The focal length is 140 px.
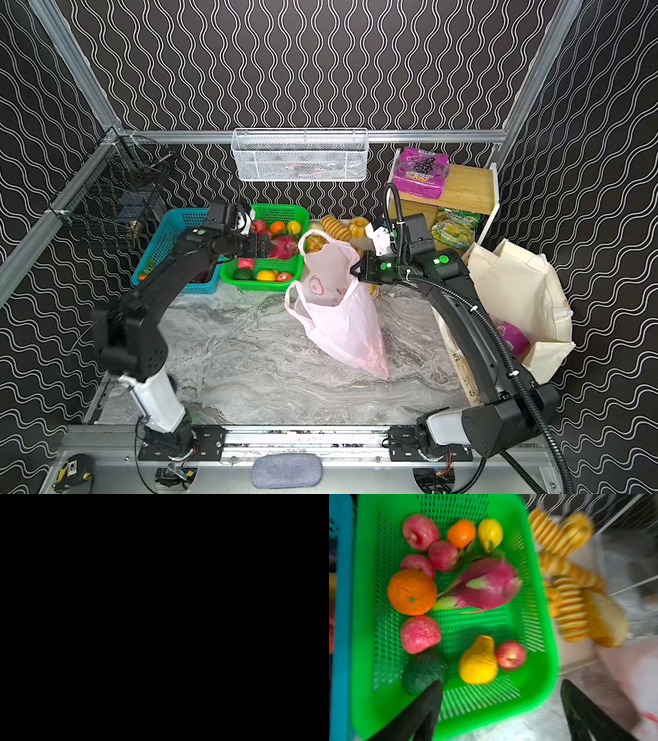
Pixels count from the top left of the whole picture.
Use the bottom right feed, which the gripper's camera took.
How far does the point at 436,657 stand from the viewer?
0.734 ft

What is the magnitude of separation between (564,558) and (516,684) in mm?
304

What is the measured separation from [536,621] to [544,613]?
0.02m

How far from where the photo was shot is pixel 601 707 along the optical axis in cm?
31.6

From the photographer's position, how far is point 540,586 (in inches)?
9.11

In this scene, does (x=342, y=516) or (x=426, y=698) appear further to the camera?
(x=342, y=516)

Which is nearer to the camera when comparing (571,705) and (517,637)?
(571,705)

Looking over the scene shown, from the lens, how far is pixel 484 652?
0.757ft

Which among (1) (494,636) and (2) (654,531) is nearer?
(1) (494,636)

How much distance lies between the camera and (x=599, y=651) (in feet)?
1.10

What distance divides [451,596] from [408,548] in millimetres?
136

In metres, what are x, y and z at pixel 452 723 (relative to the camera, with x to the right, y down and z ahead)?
(-0.049, 0.121, 0.179)

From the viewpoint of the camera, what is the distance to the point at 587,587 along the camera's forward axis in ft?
1.10

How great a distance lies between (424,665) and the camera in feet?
0.70

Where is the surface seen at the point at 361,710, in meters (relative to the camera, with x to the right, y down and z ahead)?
(-0.139, 0.093, 0.163)

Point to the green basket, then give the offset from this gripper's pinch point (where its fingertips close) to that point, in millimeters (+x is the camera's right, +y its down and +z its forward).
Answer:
(364,621), offset (-161, -41, 83)

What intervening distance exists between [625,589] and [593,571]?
0.301ft

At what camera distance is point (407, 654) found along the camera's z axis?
0.777 ft
